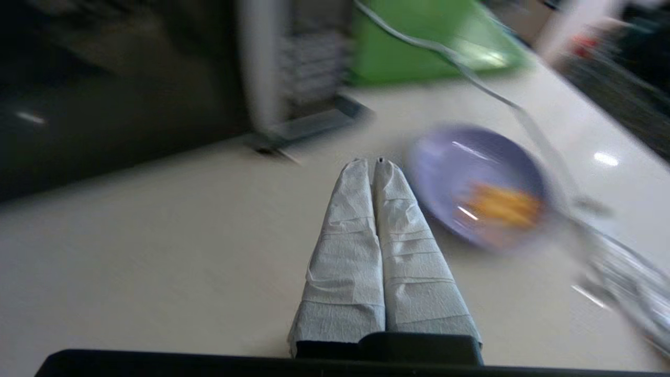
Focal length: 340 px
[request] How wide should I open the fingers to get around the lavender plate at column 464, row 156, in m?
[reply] 0.194 m.
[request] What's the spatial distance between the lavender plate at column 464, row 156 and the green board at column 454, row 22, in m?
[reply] 0.361 m.
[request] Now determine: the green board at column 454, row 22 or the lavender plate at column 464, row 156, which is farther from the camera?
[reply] The green board.
